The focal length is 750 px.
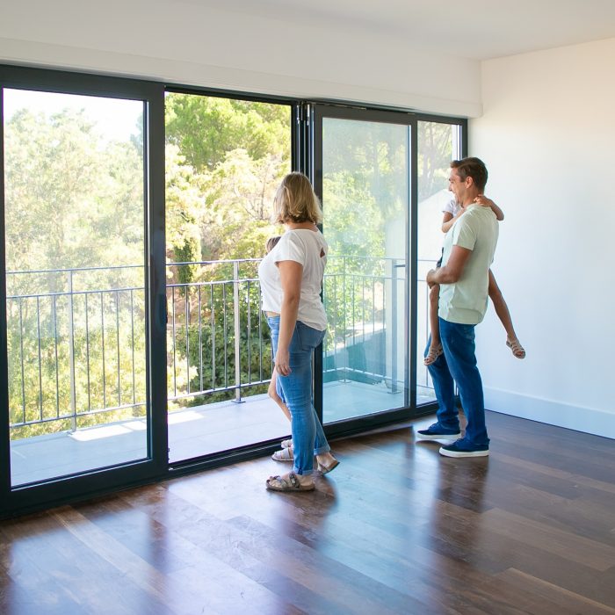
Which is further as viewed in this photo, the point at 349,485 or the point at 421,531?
the point at 349,485

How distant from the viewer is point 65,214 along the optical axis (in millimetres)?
3506

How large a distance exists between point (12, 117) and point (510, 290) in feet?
11.1

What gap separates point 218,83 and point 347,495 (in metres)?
2.16

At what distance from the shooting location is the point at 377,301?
4.89m

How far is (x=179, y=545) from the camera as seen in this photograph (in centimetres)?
308

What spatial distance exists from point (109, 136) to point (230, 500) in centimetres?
184

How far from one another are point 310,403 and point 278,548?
78 cm

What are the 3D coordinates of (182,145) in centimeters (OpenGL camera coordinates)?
(-170, 220, -1016)

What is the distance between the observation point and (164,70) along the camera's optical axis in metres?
3.59

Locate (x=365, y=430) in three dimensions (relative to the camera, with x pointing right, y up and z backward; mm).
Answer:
(374, -785, -4781)

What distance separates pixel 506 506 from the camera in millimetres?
3504

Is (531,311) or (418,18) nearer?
(418,18)

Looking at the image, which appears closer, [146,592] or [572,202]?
[146,592]

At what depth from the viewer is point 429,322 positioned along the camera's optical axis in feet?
17.4

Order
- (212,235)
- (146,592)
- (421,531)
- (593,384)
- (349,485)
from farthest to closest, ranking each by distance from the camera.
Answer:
(212,235) > (593,384) > (349,485) > (421,531) > (146,592)

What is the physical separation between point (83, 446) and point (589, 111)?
3.58m

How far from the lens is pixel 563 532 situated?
321cm

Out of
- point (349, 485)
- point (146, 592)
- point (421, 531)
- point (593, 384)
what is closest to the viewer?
point (146, 592)

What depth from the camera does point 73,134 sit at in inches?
137

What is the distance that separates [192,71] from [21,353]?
159 centimetres

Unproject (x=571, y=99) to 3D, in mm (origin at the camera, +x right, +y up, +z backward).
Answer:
(1676, 1319, -4742)

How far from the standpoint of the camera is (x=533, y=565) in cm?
288
